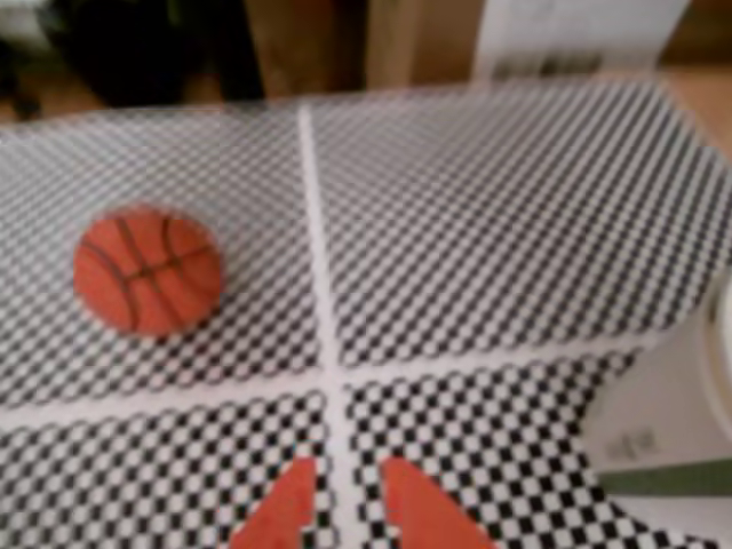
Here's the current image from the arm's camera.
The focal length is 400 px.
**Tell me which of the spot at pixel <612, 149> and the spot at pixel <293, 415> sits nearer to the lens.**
The spot at pixel <293, 415>

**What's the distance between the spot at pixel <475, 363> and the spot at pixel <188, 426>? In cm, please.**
12.8cm

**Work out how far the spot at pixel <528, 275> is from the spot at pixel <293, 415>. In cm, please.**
13.5cm

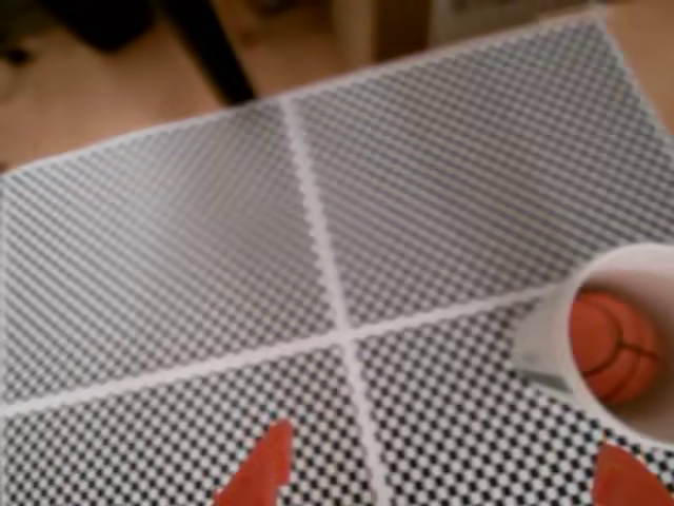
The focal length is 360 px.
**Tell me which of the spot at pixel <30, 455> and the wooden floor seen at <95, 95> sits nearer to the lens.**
The spot at pixel <30, 455>

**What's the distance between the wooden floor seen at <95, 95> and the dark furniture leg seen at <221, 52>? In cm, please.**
92.6cm

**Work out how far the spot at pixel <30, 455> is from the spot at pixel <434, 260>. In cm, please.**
32.5cm

